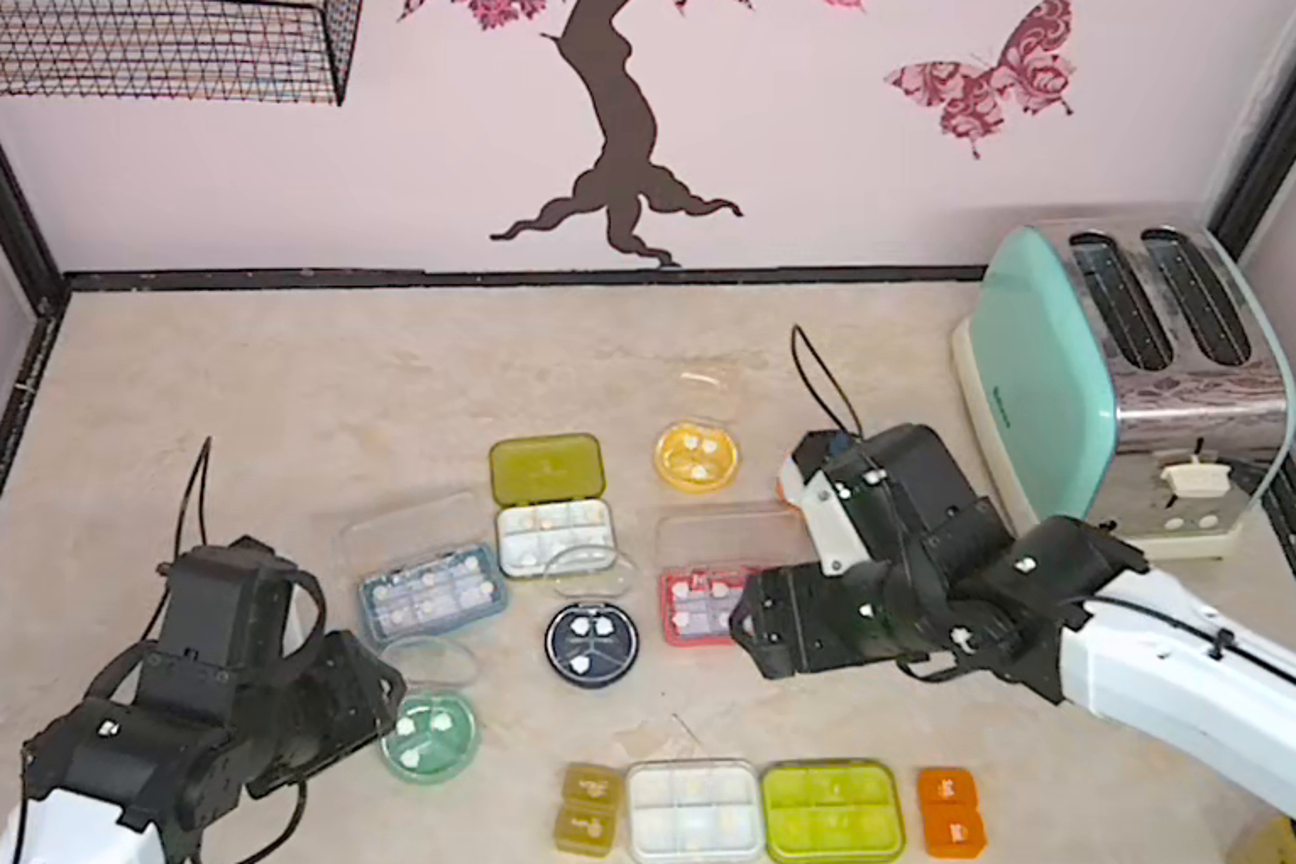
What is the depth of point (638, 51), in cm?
110.5
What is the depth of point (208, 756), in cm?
57.0
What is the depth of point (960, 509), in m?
0.649
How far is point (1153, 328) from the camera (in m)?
0.948
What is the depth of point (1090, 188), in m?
1.234
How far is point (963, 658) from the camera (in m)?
0.616
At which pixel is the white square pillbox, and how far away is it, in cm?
(680, 814), 87.5 cm
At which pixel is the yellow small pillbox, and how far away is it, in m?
(587, 819), 0.863 m
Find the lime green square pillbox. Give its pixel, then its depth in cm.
(821, 814), 87.8 cm
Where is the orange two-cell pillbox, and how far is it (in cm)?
(950, 795), 88.6 cm
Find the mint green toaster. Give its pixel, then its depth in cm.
(1110, 377), 91.2 cm
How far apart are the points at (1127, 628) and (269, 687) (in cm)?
44.4
